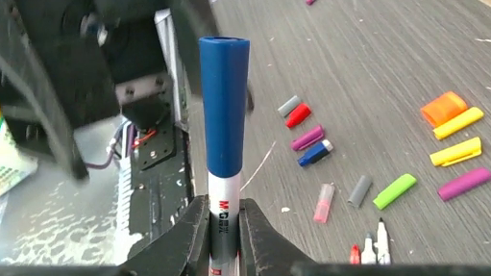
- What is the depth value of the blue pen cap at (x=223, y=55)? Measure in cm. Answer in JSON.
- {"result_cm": 9.0}
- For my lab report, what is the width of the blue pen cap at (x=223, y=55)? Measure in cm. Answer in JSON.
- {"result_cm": 1.1}
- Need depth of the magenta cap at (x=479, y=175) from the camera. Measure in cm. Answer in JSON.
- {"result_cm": 31.2}
